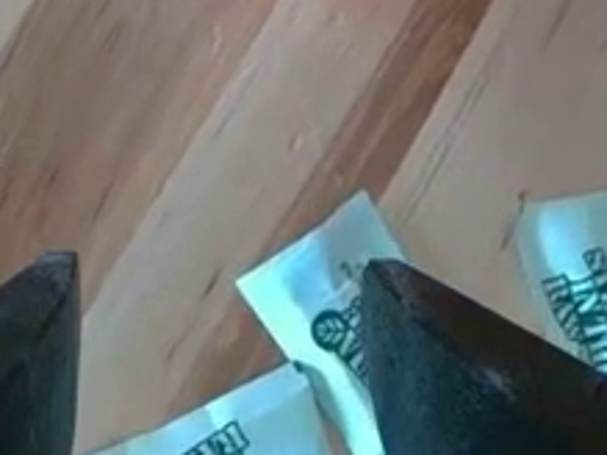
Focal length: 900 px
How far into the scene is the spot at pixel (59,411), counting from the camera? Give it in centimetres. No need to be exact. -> About 9 cm.
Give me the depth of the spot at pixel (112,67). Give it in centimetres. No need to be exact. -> About 18 cm.
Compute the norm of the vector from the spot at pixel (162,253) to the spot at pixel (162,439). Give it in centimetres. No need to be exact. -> About 4 cm.
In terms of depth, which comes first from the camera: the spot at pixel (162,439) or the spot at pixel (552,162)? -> The spot at pixel (162,439).
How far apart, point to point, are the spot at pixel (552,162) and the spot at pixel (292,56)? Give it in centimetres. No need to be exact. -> About 7 cm.
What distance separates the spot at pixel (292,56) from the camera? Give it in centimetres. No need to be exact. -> About 20 cm.
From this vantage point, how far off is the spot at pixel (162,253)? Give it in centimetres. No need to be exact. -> About 19 cm.
